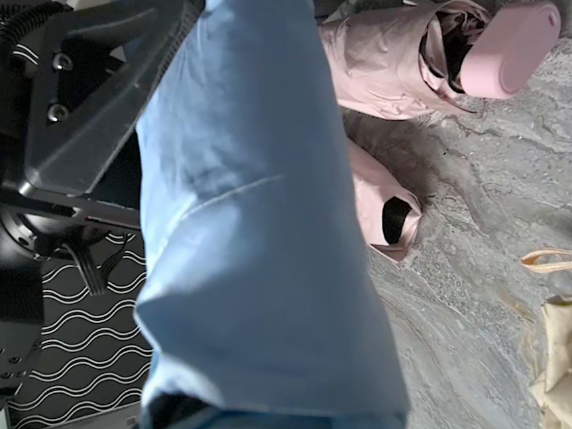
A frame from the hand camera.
* **more distant of the point at (x=500, y=91) / the point at (x=480, y=419):** the point at (x=480, y=419)
* **the point at (x=103, y=52) camera distance:** 15.6 centimeters
* **farther target (the point at (x=143, y=34), the point at (x=410, y=260)):** the point at (x=410, y=260)
